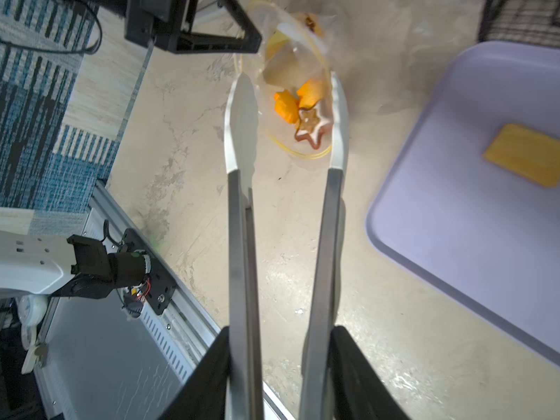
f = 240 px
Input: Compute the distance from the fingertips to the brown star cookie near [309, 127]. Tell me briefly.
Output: Looks like 26.0 cm.
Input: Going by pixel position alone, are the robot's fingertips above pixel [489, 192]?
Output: No.
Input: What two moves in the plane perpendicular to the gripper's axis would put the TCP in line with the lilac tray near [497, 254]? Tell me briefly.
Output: Move the gripper 19.9 cm right and 4.8 cm down.
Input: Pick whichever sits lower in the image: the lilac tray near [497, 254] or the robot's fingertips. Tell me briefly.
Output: In the image, the robot's fingertips appear lower than the lilac tray near [497, 254].
